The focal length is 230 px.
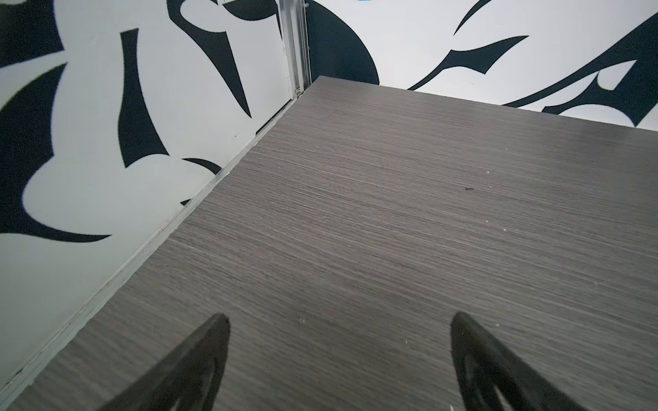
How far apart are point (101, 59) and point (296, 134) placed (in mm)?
189

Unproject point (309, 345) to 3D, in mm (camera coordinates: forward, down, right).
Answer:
(153, 92, -18)

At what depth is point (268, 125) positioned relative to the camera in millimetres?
418

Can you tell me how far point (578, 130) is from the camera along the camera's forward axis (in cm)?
30.6

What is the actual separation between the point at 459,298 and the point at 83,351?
10.30 inches

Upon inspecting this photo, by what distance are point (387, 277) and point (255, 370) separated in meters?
0.107

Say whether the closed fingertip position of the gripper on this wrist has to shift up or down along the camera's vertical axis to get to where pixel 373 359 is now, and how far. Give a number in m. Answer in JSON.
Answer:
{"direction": "down", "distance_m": 0.047}

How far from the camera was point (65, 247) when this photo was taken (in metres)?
0.199

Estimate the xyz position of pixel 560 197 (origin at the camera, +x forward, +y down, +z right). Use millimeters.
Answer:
(233, 0, 227)

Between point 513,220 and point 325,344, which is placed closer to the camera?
point 325,344

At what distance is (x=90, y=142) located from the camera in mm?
198

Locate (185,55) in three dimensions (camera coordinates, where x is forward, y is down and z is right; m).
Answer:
(0.257, -0.148, -0.170)

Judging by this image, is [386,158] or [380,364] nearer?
[380,364]

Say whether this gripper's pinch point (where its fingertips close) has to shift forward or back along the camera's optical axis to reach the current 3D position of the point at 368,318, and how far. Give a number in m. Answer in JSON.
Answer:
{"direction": "forward", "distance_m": 0.069}

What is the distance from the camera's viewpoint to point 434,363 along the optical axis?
14.5cm

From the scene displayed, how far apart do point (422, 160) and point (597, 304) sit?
7.04 inches

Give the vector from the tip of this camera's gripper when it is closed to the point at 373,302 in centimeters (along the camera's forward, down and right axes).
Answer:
(7.6, 2.2, 2.8)

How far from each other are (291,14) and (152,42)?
250 mm

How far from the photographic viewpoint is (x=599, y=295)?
6.72 inches

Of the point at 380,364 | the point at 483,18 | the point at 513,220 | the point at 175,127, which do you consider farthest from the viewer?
the point at 483,18

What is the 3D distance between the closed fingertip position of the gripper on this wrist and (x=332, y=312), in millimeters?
77

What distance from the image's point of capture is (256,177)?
25.8 cm

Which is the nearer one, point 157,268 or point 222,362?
point 222,362

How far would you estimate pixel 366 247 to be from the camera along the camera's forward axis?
0.654 ft

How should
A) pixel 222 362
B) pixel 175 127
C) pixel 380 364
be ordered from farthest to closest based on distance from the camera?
pixel 175 127 > pixel 380 364 > pixel 222 362

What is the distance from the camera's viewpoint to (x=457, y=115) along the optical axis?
33.5cm

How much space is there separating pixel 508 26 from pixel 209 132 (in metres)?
0.435
